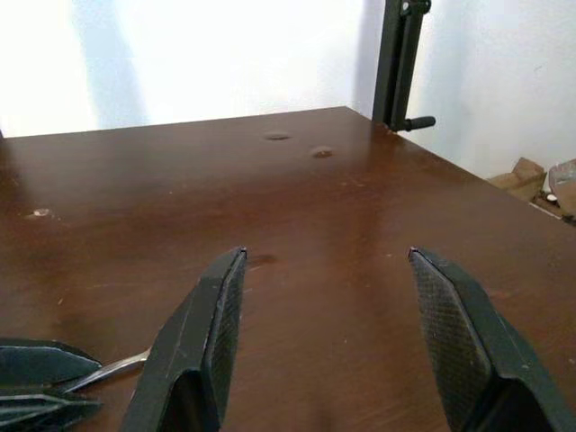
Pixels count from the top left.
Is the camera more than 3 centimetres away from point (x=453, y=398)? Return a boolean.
true

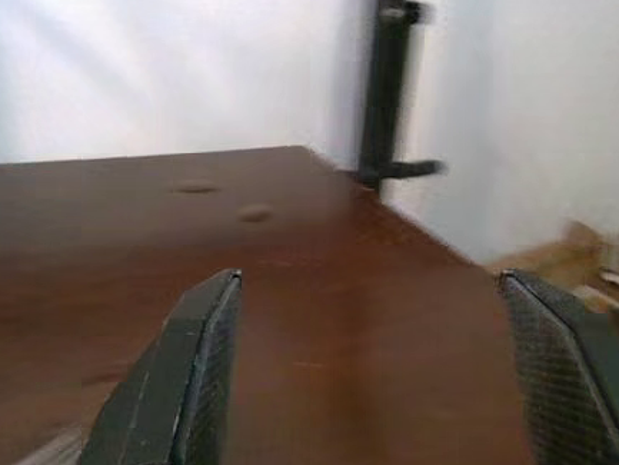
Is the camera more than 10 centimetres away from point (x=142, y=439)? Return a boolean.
false

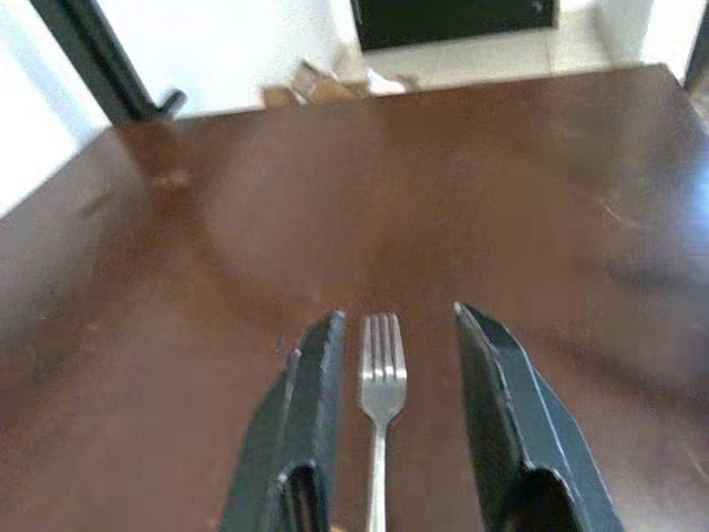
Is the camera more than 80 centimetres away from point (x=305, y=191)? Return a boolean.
false

